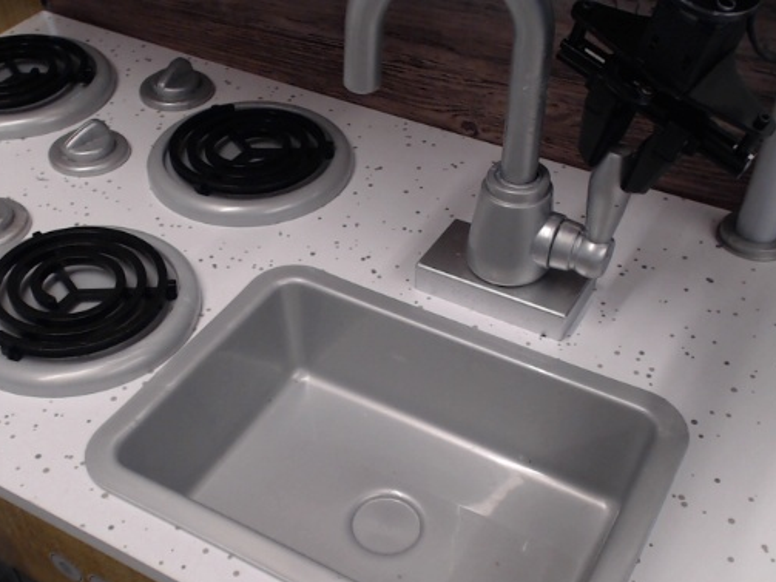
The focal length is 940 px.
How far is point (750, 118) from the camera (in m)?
0.40
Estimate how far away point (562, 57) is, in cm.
43.9
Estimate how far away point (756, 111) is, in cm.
39.7
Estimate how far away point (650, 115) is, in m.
0.42
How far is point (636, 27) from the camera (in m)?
0.42
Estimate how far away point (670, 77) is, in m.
0.40
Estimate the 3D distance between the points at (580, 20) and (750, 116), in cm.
8.5
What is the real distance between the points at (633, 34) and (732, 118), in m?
0.06
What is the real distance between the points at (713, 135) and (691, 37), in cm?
5.1
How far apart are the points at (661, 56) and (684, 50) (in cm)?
1.2
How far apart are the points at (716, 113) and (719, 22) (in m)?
0.04
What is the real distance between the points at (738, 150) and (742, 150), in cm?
0.3
